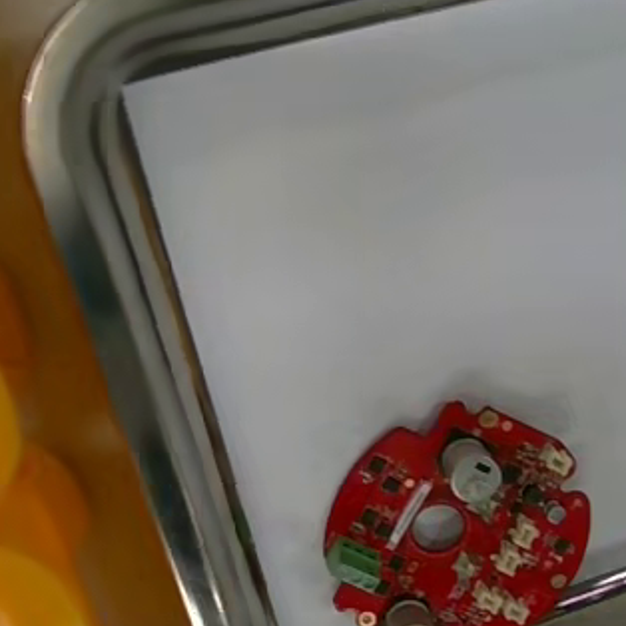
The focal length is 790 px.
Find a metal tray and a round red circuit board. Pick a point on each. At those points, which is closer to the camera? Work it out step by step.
Metal tray: pixel (132, 319), depth ≈ 20.1 cm
Round red circuit board: pixel (459, 557), depth ≈ 27.0 cm
Compare the depths: 20.1 < 27.0
Answer: metal tray
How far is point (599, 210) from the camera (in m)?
0.249
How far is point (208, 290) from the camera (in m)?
0.230
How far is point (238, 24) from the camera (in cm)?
20.4
